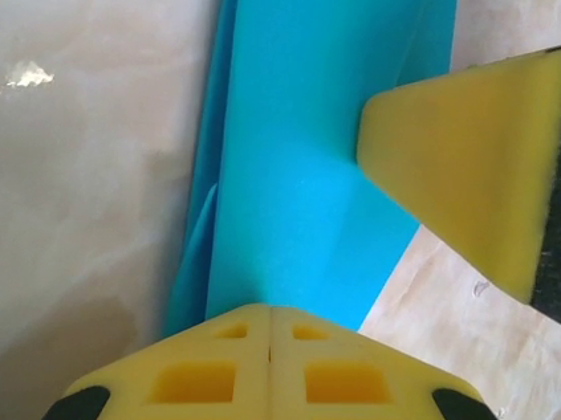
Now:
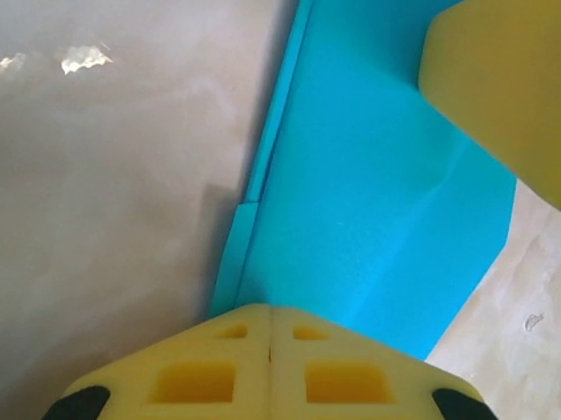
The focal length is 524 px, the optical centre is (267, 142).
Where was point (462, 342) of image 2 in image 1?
[421, 303]
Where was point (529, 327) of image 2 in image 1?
[477, 293]
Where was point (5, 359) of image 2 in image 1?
[35, 295]
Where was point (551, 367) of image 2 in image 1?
[497, 331]
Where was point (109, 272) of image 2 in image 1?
[122, 219]
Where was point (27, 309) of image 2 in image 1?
[53, 249]
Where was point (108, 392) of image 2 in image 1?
on the gripper
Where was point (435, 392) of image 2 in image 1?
on the gripper
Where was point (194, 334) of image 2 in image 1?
on the gripper
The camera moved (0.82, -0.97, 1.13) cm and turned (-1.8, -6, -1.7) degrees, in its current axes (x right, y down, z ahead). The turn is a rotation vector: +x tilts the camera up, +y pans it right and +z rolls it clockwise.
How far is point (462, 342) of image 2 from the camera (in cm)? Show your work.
Match in image 1: (421, 303)
Lens distortion: small
Corrected for the turn = (421, 303) rotated by (1.8, 6, 1.7) degrees = (476, 296)
Shift in y = 296 - 342 = -46 px
Pixels from centre = 296 - 142 = 154 px
Depth = (focal length * move down - pixels from centre * move ahead) / shift = (524 * (-0.97) - 154 * 1.13) / (-46) = (-508.28 - 174.02) / (-46) = -682.3 / (-46) = 14.8 cm
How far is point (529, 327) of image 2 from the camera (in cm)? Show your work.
Match in image 1: (477, 293)
Lens distortion: small
Corrected for the turn = (477, 293) rotated by (1.8, 6, 1.7) degrees = (537, 289)
Shift in y = 289 - 327 = -38 px
Pixels from centre = 289 - 142 = 147 px
Depth = (focal length * move down - pixels from centre * move ahead) / shift = (524 * (-0.97) - 147 * 1.13) / (-38) = (-508.28 - 166.11) / (-38) = -674.39 / (-38) = 17.7 cm
